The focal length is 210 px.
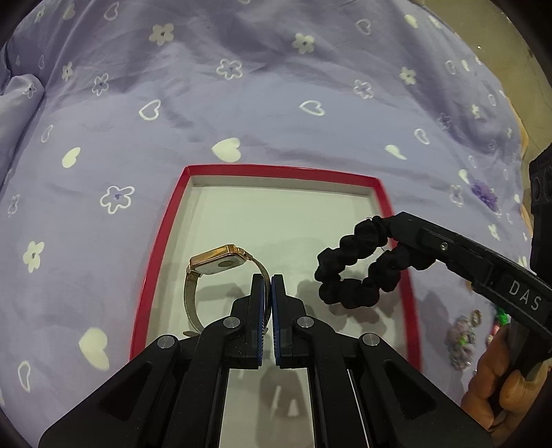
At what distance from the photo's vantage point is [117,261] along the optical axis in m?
0.158

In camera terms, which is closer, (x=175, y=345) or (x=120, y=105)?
(x=175, y=345)

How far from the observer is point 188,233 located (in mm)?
191

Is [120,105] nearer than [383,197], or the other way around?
[383,197]

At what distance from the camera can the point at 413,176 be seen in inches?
9.83

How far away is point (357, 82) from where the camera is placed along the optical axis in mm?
305

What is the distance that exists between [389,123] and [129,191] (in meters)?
0.406

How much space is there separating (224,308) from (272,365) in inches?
2.32

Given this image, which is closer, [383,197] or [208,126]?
[383,197]

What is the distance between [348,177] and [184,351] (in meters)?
0.211

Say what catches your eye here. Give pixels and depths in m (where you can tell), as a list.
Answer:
- gold watch (217, 265): 0.122 m
- red-rimmed tray (383, 192): 0.197 m
- purple bedspread (241, 103): 0.265 m
- black scrunchie (358, 265)
- purple scrunchie (485, 194)

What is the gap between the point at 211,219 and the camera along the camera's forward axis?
0.202 metres

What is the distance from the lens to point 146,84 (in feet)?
0.792

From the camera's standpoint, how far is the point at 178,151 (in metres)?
0.232

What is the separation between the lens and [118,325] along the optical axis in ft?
0.429

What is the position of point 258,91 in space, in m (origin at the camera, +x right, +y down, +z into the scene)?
(-0.011, -0.202, 0.274)

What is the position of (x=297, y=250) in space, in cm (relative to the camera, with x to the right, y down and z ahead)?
(2.8, 2.1, 18.9)

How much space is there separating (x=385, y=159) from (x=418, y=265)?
0.205 m
